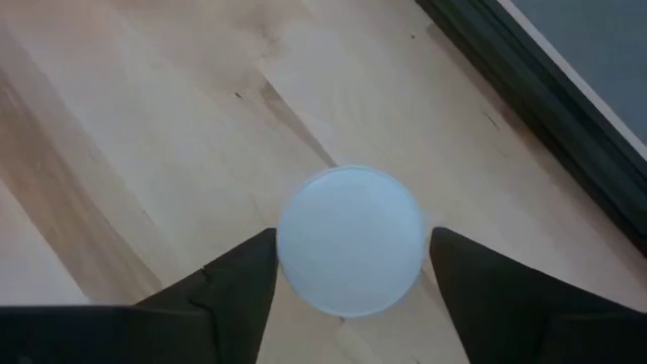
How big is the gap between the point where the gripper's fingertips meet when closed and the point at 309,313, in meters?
0.068

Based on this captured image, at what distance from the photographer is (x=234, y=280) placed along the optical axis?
0.069 metres

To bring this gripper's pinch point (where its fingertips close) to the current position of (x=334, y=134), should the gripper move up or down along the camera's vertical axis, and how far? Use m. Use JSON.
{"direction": "up", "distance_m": 0.044}

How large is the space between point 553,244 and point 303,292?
0.147m

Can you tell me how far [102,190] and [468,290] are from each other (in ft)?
0.552

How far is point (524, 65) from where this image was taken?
0.166 m

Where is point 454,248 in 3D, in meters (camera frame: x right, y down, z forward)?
(0.035, 0.017, 0.087)

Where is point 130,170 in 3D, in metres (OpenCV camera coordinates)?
(-0.098, -0.007, 0.163)

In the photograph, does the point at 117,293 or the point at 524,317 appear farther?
the point at 117,293

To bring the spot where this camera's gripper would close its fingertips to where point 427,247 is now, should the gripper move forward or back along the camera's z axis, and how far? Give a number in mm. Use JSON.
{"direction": "forward", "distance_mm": 55}

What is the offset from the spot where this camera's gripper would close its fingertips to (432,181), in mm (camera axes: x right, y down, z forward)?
(46, -20, 62)

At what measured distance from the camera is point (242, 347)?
0.073m

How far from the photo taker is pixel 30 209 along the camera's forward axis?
0.157 m

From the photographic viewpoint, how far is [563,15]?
0.615 feet

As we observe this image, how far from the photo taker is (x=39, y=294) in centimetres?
15.1

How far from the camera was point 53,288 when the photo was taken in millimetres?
152

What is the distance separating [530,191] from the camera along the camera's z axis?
174mm

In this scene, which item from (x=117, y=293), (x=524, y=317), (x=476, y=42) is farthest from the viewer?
(x=476, y=42)

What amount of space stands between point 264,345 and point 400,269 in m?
0.093

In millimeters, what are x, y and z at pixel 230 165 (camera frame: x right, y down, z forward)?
(-48, -9, 166)

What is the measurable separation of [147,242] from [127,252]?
0.010 metres

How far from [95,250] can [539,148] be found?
0.774 feet

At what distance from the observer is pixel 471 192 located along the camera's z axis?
0.563 ft

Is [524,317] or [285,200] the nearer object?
[524,317]

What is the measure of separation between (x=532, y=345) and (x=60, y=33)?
0.238 meters

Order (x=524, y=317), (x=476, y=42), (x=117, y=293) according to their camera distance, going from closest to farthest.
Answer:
(x=524, y=317), (x=117, y=293), (x=476, y=42)

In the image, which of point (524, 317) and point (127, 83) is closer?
point (524, 317)
